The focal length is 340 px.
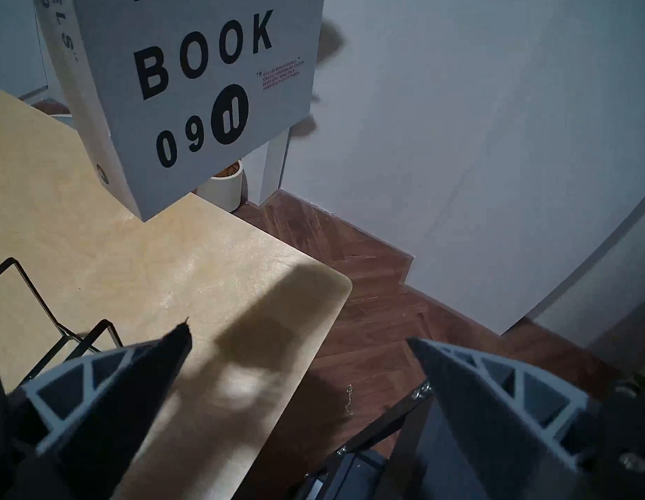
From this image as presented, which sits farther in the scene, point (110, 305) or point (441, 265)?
point (441, 265)

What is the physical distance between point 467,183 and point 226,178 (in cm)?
95.1

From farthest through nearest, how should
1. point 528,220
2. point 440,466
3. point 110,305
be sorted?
1. point 528,220
2. point 110,305
3. point 440,466

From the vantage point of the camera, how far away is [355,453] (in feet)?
1.487

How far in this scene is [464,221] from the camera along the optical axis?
1.257 meters

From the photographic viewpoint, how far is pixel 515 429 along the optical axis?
67 millimetres

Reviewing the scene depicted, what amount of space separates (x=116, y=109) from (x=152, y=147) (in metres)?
0.028

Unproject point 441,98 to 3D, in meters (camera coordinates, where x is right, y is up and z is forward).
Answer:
(0.443, 0.558, 1.217)

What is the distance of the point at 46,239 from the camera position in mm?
410

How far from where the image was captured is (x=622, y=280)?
1271mm

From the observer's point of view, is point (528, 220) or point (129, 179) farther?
point (528, 220)

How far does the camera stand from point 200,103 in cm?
16.4

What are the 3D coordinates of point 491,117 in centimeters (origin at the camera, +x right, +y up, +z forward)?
(61.1, 47.5, 118.0)

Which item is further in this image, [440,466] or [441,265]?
[441,265]

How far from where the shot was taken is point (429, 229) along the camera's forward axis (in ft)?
5.156

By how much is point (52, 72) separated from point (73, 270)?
7.439 feet

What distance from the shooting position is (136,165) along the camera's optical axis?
15.2cm

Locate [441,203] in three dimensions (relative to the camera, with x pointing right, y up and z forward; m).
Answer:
(0.516, 0.200, 1.470)

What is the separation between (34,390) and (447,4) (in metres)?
1.366

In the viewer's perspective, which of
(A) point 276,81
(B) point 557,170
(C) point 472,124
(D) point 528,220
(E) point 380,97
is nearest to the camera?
(A) point 276,81

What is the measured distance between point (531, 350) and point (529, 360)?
5.4 cm

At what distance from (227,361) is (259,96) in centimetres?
28.5

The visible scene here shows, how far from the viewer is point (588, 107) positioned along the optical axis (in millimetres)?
867
